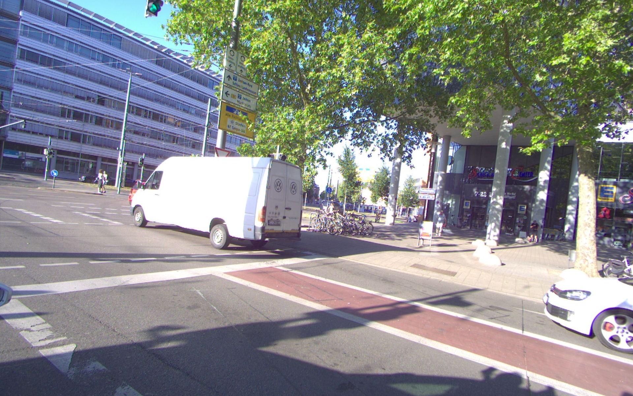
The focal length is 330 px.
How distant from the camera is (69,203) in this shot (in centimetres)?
1654

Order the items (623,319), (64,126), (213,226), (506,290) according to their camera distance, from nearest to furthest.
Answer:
(623,319) → (506,290) → (213,226) → (64,126)

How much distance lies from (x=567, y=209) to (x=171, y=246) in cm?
3672

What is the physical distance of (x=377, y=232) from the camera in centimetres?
2254

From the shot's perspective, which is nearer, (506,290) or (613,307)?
(613,307)

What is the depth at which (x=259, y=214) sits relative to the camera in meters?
8.41

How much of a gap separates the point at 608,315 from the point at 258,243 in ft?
27.8

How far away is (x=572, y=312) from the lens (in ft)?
17.2

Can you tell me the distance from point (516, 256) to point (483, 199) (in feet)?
58.3

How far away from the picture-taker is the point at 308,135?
17416mm

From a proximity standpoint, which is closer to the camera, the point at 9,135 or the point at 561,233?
the point at 561,233

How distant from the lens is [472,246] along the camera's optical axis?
1986cm

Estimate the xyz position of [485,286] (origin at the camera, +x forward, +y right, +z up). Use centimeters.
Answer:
(841, 434, -198)

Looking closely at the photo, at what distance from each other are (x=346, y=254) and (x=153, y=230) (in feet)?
21.8

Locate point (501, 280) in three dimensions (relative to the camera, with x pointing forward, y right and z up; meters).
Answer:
(9.05, 5.10, -1.98)

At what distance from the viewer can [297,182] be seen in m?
9.41

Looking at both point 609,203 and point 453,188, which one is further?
point 453,188

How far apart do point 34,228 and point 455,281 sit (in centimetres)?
1121

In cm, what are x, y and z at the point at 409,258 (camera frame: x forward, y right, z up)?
(1105, 313, -168)

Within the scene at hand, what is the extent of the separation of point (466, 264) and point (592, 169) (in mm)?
5444

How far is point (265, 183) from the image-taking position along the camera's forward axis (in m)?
8.45

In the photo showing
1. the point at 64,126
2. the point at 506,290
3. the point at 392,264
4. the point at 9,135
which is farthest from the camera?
the point at 64,126

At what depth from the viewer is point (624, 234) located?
3024 cm
